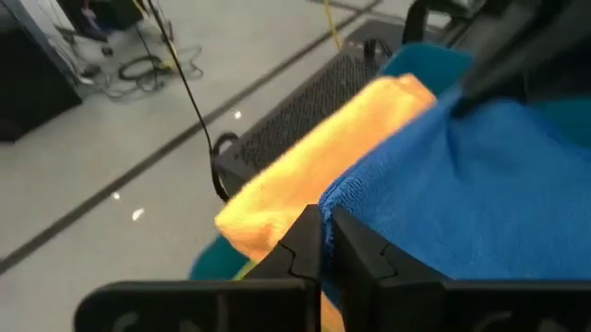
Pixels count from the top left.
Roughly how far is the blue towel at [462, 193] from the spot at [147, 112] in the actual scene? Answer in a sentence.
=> The straight-line distance between the blue towel at [462, 193] and the spot at [147, 112] is 6.7 ft.
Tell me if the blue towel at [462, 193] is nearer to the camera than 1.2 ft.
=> Yes
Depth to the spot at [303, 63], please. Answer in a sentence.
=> In this image, the depth of the spot at [303, 63] is roughly 6.8 ft.
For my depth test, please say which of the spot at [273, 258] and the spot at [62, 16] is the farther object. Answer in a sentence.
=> Depth comparison of the spot at [273, 258] and the spot at [62, 16]: the farther is the spot at [62, 16].
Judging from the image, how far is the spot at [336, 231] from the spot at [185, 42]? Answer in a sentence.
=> The estimated distance from the spot at [185, 42] to the spot at [336, 231] is 8.9 ft.
